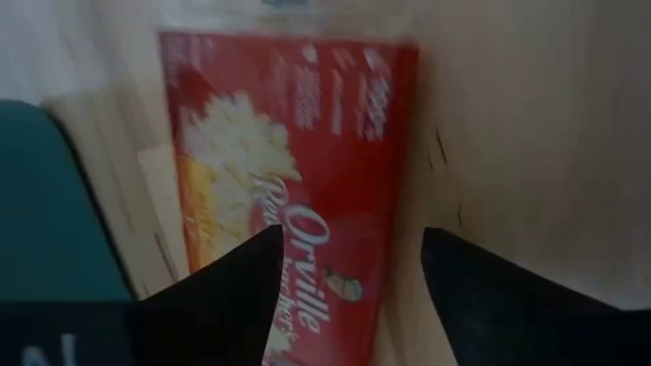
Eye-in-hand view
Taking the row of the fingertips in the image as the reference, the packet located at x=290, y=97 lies above it.
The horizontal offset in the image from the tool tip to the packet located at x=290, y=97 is 2 centimetres to the left.
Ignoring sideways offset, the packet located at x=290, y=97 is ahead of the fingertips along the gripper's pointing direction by 1 centimetre.
